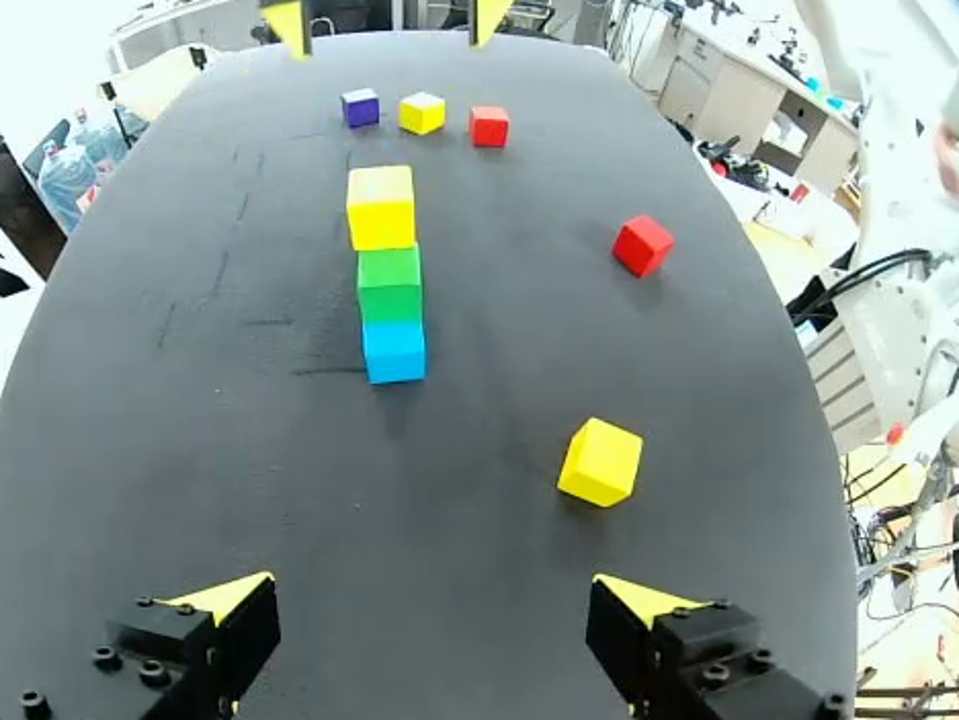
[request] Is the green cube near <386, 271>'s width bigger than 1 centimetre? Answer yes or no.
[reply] Yes.
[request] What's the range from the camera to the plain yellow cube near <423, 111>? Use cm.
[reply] Roughly 31.5 centimetres.
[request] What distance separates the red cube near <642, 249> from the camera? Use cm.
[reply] It's about 25.8 centimetres away.
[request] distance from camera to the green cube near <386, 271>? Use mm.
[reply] Somewhere near 192 millimetres.
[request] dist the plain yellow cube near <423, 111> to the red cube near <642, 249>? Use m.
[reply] They're about 0.229 metres apart.
